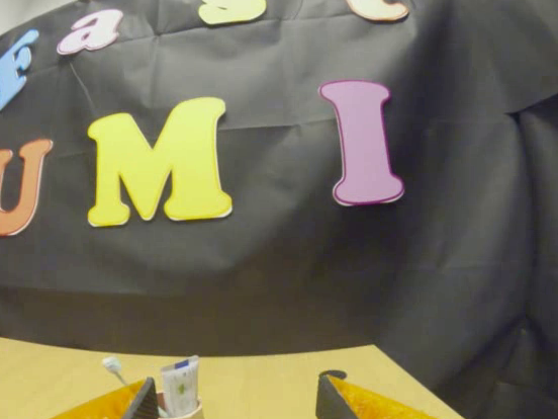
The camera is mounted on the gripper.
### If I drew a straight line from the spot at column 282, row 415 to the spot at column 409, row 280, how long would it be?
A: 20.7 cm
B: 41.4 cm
B

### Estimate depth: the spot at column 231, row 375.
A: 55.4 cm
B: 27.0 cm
A

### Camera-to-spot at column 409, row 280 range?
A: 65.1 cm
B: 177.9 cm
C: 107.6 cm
A

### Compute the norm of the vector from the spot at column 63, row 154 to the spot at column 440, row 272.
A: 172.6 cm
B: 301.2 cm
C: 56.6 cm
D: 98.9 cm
D

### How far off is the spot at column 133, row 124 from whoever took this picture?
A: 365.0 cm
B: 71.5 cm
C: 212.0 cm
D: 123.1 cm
B

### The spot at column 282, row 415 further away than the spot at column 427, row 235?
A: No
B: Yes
A

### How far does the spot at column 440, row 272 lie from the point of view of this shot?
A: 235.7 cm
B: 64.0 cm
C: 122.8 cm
B

